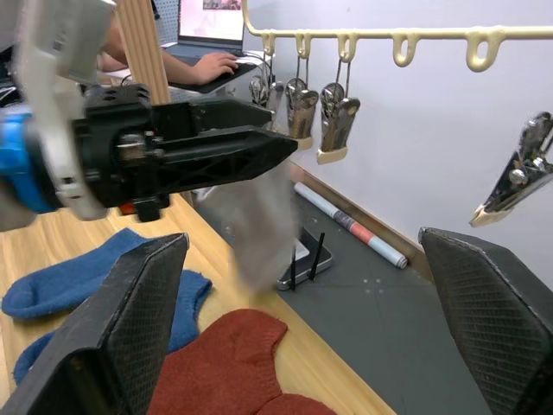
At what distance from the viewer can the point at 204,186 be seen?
16.5 centimetres

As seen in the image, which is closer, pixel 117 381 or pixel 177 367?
pixel 117 381

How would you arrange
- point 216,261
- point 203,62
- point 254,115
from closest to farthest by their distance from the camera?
point 254,115
point 216,261
point 203,62

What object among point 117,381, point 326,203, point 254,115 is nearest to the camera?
point 117,381

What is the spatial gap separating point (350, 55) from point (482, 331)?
17.7cm

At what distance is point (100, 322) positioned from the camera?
6.1 cm

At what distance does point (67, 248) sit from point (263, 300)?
26.2 centimetres

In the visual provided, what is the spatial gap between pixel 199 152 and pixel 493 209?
0.16m

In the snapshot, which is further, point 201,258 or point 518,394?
point 201,258

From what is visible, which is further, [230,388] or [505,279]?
[230,388]

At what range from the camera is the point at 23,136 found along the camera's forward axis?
14.7cm

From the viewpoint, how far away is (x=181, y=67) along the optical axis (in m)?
0.98

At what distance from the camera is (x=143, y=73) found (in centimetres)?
47.3

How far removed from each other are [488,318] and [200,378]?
0.876ft

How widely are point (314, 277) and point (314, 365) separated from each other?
81.6 centimetres

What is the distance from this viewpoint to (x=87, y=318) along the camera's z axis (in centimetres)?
6.2

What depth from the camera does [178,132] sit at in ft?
0.64

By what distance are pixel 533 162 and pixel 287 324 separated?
0.24m

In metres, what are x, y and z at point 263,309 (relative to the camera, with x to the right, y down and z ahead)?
(-0.013, 0.107, 0.341)

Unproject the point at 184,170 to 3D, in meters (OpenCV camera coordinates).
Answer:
(-0.043, -0.016, 0.156)

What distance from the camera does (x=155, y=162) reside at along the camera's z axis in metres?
0.15

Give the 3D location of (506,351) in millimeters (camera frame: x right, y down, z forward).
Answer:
(47, 30, 67)

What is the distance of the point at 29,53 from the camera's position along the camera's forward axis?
126mm
